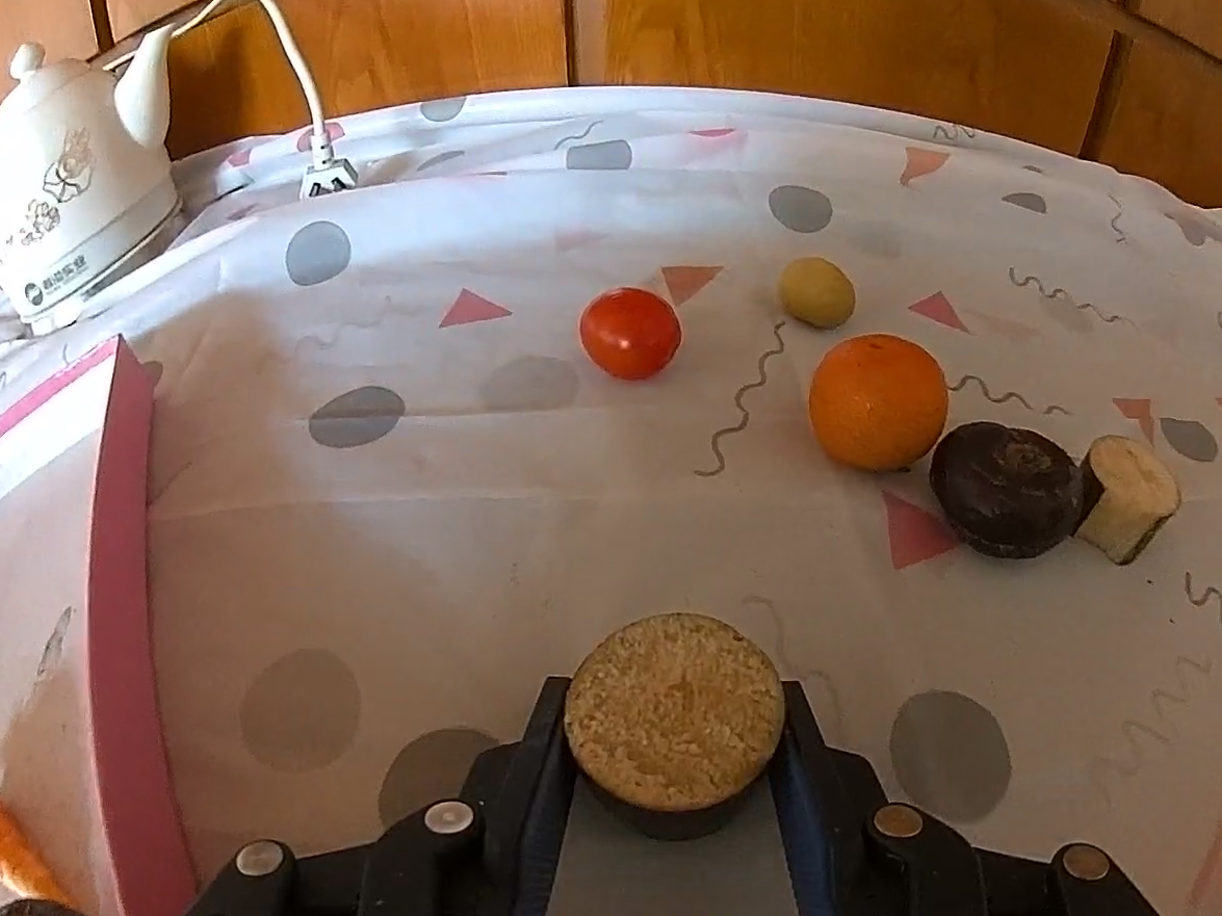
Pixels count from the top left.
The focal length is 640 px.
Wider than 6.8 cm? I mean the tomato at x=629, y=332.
No
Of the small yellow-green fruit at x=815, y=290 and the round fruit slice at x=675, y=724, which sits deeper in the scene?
The small yellow-green fruit
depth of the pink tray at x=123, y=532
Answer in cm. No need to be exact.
13 cm
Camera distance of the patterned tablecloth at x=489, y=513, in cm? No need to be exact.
16 cm
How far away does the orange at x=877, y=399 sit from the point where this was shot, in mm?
157 mm
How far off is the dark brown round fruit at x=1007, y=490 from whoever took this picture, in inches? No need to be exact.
6 in
